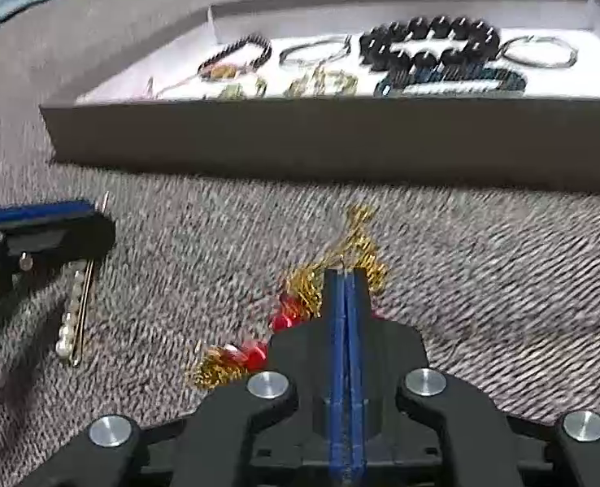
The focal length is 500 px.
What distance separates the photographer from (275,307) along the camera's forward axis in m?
0.155

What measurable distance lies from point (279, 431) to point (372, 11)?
31.3 cm

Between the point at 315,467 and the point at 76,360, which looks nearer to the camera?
the point at 315,467

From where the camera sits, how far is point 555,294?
0.437 ft

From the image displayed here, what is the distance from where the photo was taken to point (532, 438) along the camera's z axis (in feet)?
0.233

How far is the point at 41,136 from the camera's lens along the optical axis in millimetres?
271

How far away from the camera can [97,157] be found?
0.230 metres

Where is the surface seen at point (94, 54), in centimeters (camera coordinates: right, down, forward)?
(-19.8, -17.1, 42.2)

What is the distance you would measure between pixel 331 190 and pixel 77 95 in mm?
167

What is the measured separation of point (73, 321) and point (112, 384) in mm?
31

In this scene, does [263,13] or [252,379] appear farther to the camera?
[263,13]

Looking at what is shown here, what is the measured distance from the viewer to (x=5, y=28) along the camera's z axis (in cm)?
62.1

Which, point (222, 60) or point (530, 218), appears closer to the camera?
point (530, 218)

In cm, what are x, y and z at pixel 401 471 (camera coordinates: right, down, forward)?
(1.5, 3.6, 7.1)

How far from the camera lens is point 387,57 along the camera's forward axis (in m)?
0.268

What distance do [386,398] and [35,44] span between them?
1.979ft

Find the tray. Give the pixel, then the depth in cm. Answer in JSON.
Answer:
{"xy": [371, 141], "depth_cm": 17.3}

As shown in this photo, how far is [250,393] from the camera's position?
83 millimetres
